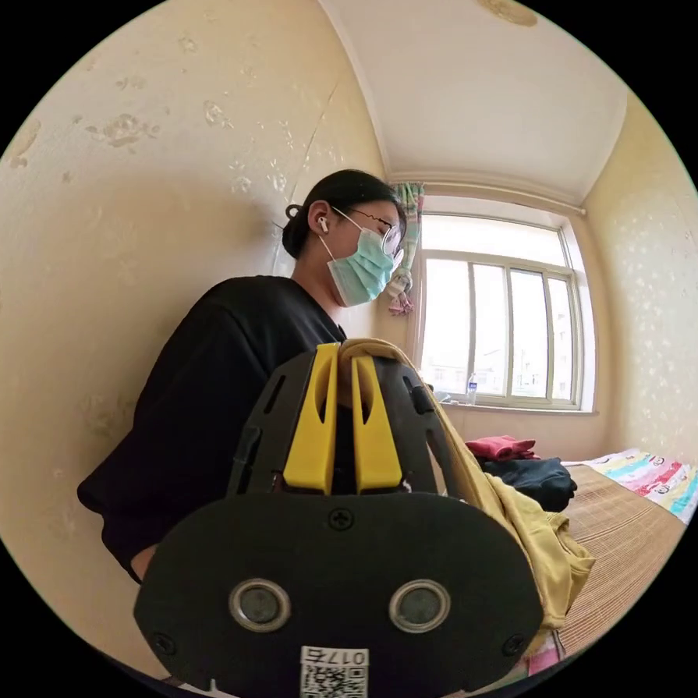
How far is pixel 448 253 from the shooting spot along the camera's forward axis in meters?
2.148

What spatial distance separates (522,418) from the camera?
1.492m

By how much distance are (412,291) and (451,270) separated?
59.3 cm

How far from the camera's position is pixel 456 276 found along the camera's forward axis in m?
2.109

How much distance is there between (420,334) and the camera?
79.46 inches

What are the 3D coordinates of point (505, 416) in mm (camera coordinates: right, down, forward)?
(1355, 570, 1552)

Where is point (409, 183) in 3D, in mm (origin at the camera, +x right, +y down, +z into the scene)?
(702, -1856, 2000)

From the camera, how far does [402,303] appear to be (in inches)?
74.61

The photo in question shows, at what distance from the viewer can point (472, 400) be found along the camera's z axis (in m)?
1.754

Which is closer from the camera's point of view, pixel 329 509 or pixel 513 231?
pixel 329 509

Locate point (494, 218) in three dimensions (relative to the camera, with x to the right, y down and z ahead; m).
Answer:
(1.772, -1.569, 2.036)

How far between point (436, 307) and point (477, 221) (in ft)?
4.225

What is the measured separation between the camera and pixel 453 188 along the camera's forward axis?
75.45 inches

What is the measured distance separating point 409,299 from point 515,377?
1303mm

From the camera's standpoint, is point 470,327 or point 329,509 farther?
point 470,327

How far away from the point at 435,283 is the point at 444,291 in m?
0.130

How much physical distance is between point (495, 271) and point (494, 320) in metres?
0.574

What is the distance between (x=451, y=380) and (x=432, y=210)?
2011 mm

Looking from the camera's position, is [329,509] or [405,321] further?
[405,321]

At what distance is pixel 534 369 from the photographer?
1719 millimetres

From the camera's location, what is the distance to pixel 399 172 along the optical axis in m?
2.046
